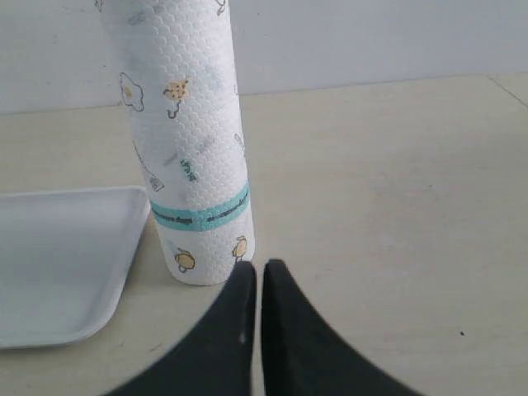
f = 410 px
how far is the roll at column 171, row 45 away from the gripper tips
169 mm
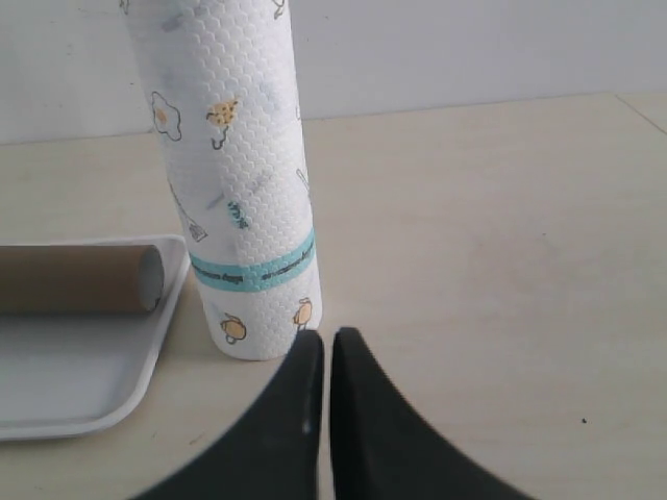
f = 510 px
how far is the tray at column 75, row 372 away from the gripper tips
298 mm
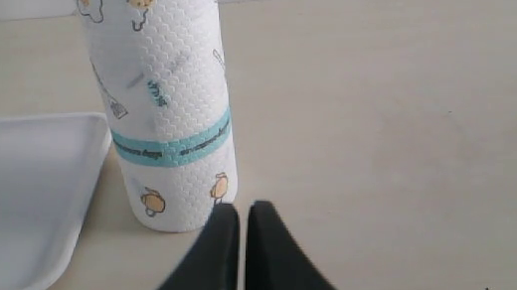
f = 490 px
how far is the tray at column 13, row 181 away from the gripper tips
345 mm
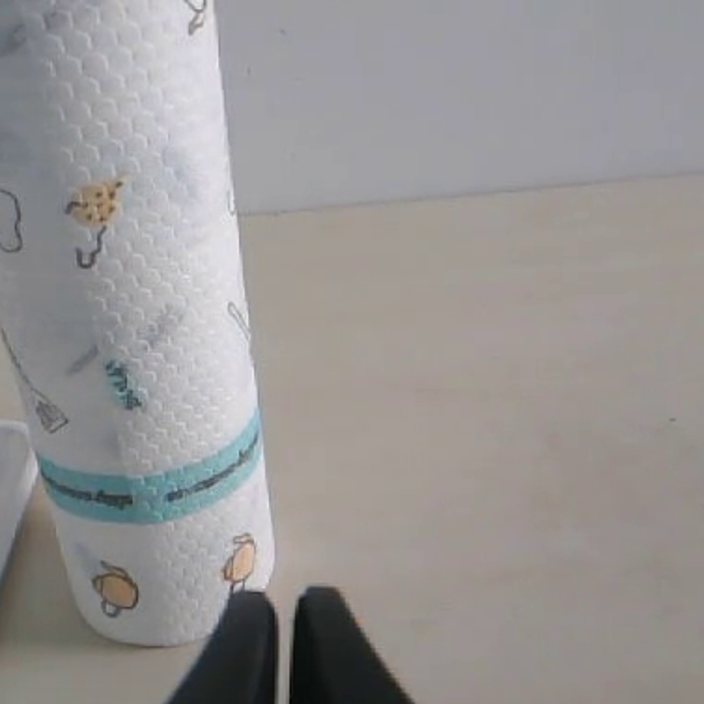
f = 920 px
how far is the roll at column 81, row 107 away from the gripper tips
169 mm
